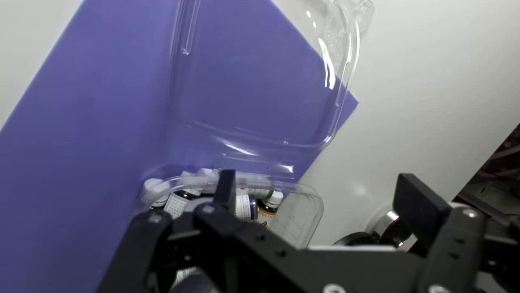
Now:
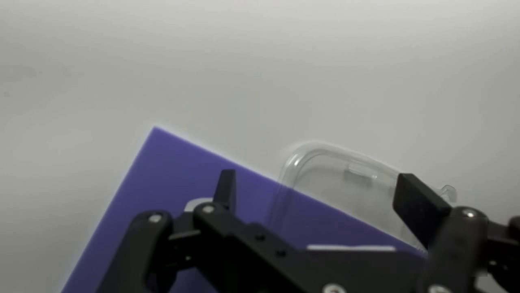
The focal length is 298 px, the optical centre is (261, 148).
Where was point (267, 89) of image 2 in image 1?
out of view
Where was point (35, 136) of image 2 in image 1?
out of view
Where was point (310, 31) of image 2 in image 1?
out of view
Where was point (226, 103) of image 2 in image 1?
out of view
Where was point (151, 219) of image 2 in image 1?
on the gripper
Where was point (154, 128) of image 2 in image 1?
out of view
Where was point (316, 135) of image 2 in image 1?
out of view
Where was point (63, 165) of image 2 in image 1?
out of view
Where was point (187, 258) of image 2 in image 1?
on the gripper
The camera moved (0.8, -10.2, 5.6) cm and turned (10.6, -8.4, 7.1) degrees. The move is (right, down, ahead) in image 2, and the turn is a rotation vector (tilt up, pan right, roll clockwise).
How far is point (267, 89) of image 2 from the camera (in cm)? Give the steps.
In image 1: out of view, so can't triangulate
Depth by eye ~ 16.8 cm
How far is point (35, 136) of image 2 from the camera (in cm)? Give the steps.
In image 1: out of view, so can't triangulate
Depth by eye ~ 12.9 cm
